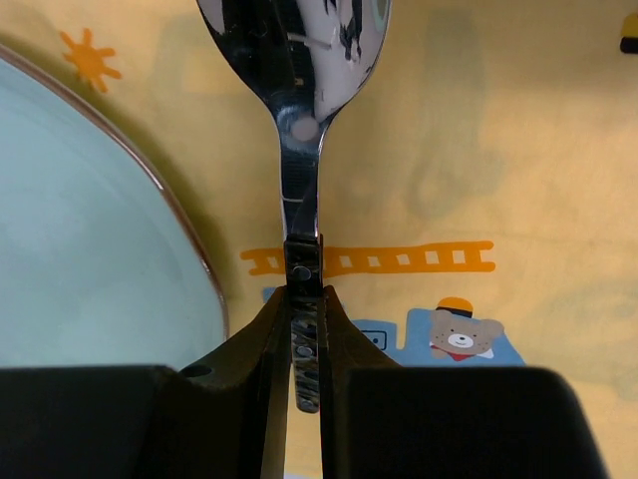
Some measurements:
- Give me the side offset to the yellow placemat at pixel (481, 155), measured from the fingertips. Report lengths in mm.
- Measured sideways from the fingers, the position of the yellow placemat at pixel (481, 155) is 54 mm right.
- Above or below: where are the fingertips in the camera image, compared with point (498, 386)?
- The fingertips appear above point (498, 386) in the camera image.
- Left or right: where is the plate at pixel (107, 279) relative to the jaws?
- To reach the plate at pixel (107, 279), the hand has to go left.
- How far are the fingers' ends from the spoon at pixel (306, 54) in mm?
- The distance from the fingertips to the spoon at pixel (306, 54) is 85 mm.
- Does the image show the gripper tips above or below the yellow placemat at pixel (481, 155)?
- In the image, the gripper tips are below the yellow placemat at pixel (481, 155).
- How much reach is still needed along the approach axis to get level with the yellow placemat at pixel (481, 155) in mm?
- For the fingertips to be even with the yellow placemat at pixel (481, 155), the arm must advance 15 mm.
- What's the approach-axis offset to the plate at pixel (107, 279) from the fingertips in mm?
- The forward distance from the fingertips along the gripper's pointing direction to the plate at pixel (107, 279) is 19 mm.
